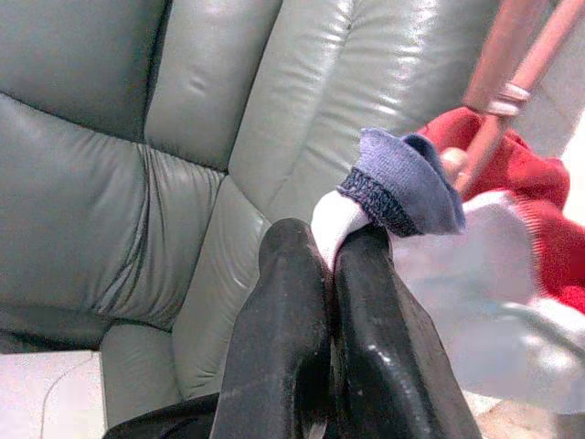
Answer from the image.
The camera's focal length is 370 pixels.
Q1. How far is the spot at pixel x=126, y=270 from where the picture was taken? In cm, please. Just the number.
A1. 93.3

Q2. Which is the far one, the spot at pixel x=320, y=218 or the spot at pixel x=161, y=308?
A2. spot at pixel x=161, y=308

Q3. For this image, determine the depth of the spot at pixel x=106, y=370. In cm, please. Just the number.
A3. 96.3

Q4. Of the spot at pixel x=242, y=268 and the spot at pixel x=390, y=206, which sits deeper in the scene?
A4. spot at pixel x=242, y=268

Q5. For this image, determine the depth of the spot at pixel x=195, y=37. In cm, please. Just the number.
A5. 83.1

